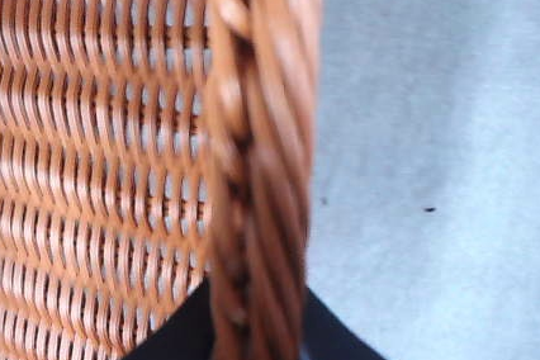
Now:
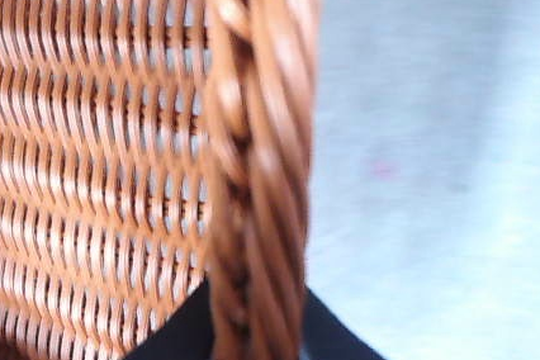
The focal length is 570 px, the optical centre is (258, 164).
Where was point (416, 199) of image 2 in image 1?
hidden
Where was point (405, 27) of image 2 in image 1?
hidden
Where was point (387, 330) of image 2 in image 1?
hidden
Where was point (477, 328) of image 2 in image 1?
hidden
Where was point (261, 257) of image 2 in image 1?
moved
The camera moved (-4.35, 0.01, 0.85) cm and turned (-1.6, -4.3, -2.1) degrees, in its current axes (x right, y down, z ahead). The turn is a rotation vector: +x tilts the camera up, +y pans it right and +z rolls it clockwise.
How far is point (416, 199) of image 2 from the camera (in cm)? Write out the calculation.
Match in image 1: hidden, so can't triangulate
Estimated depth ≈ 28.6 cm
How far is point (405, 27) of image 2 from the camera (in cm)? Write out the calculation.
Match in image 1: hidden, so can't triangulate
Estimated depth ≈ 26.8 cm
